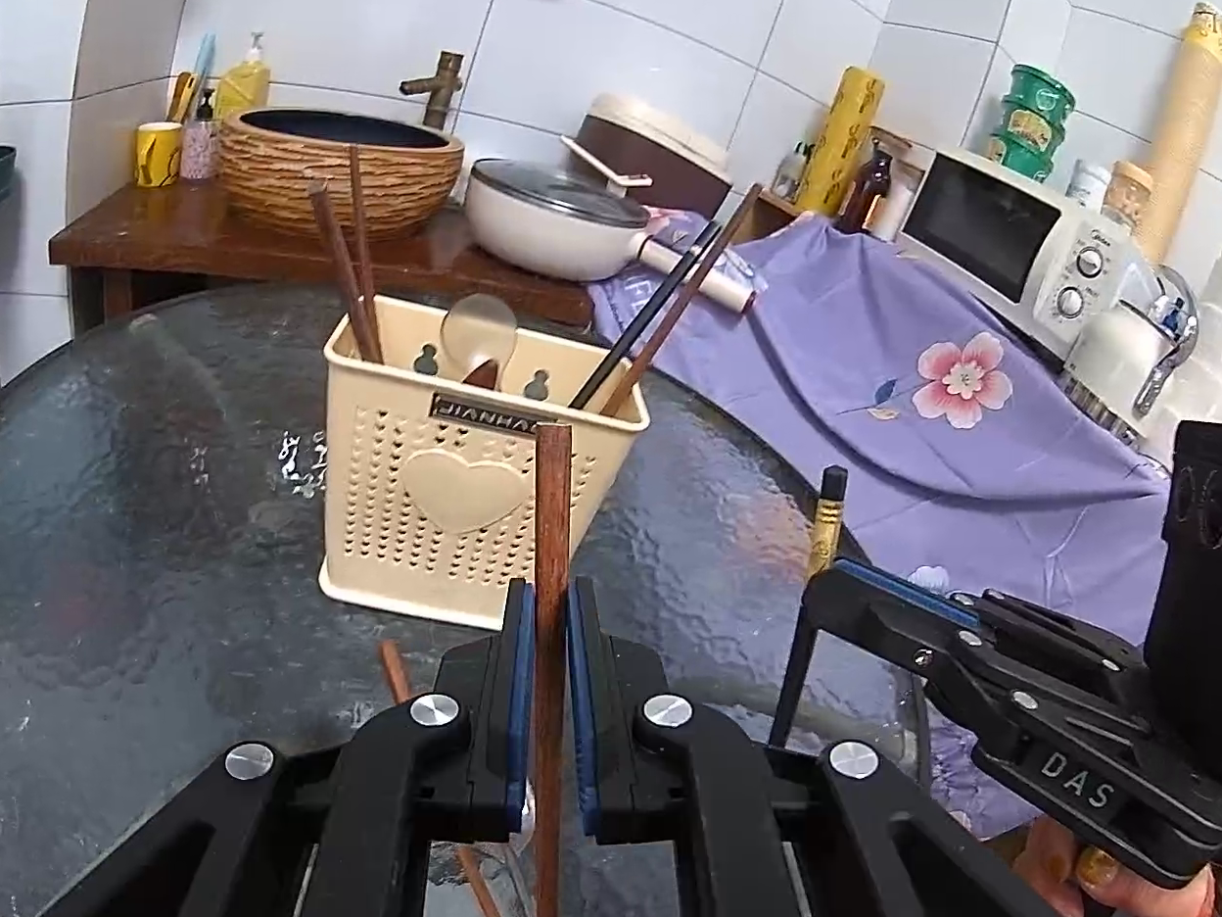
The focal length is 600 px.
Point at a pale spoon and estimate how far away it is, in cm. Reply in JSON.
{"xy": [479, 330], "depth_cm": 27.4}
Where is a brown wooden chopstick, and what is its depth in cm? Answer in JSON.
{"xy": [552, 526], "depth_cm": 11.7}
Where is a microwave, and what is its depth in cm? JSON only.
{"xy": [1015, 232], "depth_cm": 73.7}
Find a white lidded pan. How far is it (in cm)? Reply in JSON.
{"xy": [555, 213], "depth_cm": 76.5}
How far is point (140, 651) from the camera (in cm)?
24.5
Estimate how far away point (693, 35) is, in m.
1.031
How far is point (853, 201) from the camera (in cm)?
100.8
